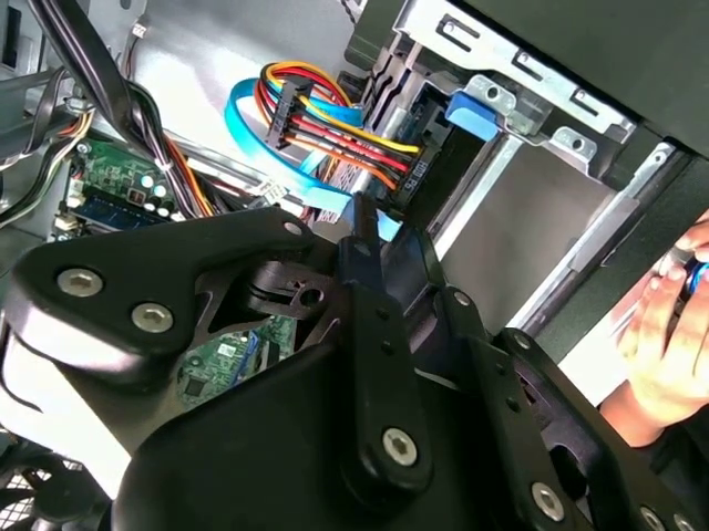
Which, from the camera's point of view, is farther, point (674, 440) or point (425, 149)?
point (674, 440)

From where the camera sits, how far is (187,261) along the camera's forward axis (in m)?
0.081

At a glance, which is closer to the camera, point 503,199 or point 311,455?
point 311,455

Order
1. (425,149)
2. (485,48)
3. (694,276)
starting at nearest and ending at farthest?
(485,48), (425,149), (694,276)

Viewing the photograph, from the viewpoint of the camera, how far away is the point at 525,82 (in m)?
0.126

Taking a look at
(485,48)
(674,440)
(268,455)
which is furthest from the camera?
(674,440)

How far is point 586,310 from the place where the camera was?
0.164 metres

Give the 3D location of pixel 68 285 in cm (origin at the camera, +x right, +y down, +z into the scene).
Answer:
(-4.3, 0.3, 6.5)

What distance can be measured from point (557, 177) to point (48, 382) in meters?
0.214

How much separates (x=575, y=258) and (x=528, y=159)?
0.102 meters

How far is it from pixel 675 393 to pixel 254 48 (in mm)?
428

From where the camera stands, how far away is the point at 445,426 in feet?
0.268

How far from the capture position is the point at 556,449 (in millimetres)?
104

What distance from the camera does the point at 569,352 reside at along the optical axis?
174mm

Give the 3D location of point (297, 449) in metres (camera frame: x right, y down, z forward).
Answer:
(-0.008, 0.028, 0.065)

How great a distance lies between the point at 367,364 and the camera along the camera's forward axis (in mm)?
77

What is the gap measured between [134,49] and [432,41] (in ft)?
0.739

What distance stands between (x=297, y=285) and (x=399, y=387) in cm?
4.3

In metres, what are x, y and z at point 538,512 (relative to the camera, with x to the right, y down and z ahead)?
(0.027, 0.037, 0.064)

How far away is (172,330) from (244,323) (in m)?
0.044

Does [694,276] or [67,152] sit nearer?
[67,152]

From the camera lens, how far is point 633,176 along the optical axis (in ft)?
0.466

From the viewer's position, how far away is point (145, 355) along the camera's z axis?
0.062 m
